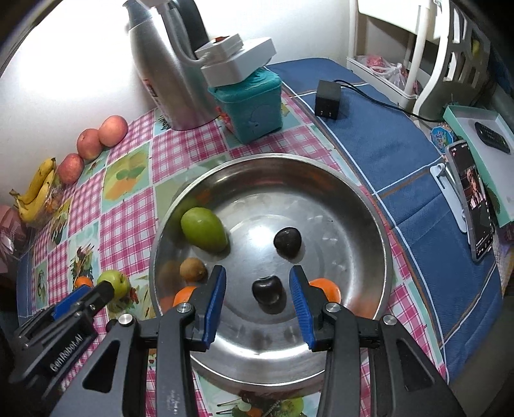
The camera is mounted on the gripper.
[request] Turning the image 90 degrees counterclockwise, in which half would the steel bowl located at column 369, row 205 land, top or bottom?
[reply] Top
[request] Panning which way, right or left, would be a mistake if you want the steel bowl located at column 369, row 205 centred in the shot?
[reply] Left
